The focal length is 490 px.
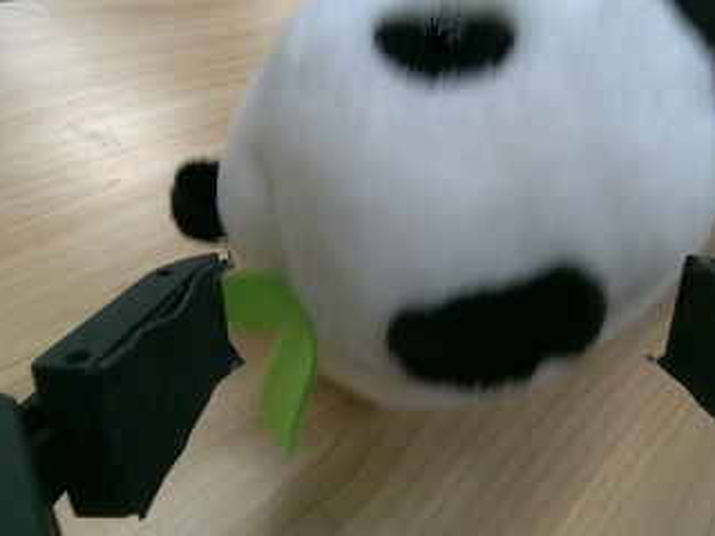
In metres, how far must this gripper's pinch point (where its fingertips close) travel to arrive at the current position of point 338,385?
0.07

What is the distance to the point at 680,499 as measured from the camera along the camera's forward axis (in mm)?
160

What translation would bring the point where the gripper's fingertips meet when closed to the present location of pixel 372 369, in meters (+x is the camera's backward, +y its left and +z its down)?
(-0.007, 0.015, 0.017)

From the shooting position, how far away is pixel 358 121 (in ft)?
0.33

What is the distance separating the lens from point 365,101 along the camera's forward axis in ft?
0.33

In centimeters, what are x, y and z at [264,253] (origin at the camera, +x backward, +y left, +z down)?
(-12.8, 2.4, -0.4)

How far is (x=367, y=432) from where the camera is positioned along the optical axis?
0.16 meters

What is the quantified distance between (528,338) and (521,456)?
76 mm

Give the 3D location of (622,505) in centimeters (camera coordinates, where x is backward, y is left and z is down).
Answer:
(-15.6, -9.0, 8.1)

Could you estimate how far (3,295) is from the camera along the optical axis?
0.18 metres

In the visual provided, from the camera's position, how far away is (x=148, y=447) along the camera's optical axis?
0.07m

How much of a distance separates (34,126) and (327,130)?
0.21m

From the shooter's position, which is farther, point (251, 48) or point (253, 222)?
point (251, 48)

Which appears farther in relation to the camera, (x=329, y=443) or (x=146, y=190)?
(x=146, y=190)

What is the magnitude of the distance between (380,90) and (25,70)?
25.8cm

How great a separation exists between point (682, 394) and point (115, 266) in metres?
0.23

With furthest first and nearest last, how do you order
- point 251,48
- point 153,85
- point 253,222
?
point 251,48, point 153,85, point 253,222

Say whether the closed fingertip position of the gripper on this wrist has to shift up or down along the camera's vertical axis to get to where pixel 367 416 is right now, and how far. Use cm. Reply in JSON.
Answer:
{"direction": "down", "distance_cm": 4.4}

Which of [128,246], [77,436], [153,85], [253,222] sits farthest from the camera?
[153,85]

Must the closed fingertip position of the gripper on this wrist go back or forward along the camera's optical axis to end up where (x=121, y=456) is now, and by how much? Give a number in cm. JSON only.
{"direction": "back", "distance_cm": 4.4}

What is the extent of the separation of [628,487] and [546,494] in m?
0.03

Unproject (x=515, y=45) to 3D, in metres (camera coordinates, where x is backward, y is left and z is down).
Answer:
(-0.102, -0.034, -0.048)

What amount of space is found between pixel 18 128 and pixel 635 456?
0.30 meters

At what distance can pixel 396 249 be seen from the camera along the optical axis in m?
0.10

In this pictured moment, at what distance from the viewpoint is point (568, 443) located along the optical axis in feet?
0.55

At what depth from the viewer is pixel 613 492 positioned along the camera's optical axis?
0.16 m

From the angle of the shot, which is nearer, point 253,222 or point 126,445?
point 126,445
